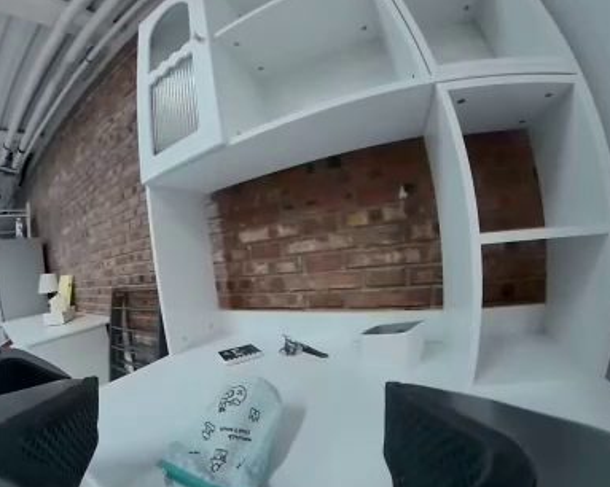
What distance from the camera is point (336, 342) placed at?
0.630 metres

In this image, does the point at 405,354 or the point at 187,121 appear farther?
the point at 187,121

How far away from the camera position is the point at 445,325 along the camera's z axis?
557mm

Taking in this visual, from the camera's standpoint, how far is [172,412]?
1.049 feet

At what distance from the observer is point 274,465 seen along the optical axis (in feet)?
0.751

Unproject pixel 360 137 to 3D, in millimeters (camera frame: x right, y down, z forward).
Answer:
(138, -250, 576)

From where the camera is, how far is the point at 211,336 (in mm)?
728

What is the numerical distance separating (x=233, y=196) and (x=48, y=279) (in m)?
2.132

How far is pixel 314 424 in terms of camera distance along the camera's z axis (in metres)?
0.314

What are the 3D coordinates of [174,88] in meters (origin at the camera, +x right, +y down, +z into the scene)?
(-0.321, -0.432, 0.535)

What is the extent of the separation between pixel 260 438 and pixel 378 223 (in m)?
0.607

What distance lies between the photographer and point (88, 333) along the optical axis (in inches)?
36.06

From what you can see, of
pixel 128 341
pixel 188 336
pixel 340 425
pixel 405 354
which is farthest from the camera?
pixel 128 341

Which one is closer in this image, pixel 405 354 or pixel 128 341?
pixel 405 354

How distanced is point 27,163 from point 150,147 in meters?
3.393

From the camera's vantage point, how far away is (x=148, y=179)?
55.9 cm

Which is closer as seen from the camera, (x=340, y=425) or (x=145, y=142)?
(x=340, y=425)

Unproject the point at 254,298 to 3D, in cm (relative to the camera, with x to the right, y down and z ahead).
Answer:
(-17.7, 19.6, 83.1)

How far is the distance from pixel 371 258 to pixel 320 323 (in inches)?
9.32

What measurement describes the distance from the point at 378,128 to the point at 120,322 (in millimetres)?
1407

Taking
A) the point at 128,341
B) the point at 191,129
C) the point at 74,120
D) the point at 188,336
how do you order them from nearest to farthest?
the point at 191,129, the point at 188,336, the point at 128,341, the point at 74,120

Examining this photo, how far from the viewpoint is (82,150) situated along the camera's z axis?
1.252m

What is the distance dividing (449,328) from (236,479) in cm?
51.4
